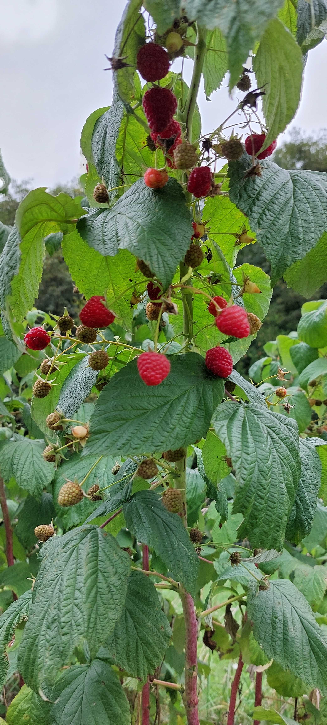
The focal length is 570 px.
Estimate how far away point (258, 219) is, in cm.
30.9
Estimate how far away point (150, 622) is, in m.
0.362
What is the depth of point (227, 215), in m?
0.394
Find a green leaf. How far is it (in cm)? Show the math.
Pixel: (72, 602)
Endpoints: (33, 687), (105, 532)
Apparent span = sqrt((105 - 33)**2 + (687 - 532)**2) = 171 px
Physical span ~ 9.6 cm
Distance from the camera = focal length * physical span / apparent span = 570 * 9.6 / 171 = 32.0 cm
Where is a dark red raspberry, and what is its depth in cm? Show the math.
Pixel: (159, 107)
Endpoints: (157, 131), (160, 88)
Apparent span = sqrt((160 - 157)**2 + (131 - 88)**2) = 43 px
Physical span ~ 2.4 cm
Distance from the camera = focal length * physical span / apparent span = 570 * 2.4 / 43 = 31.8 cm
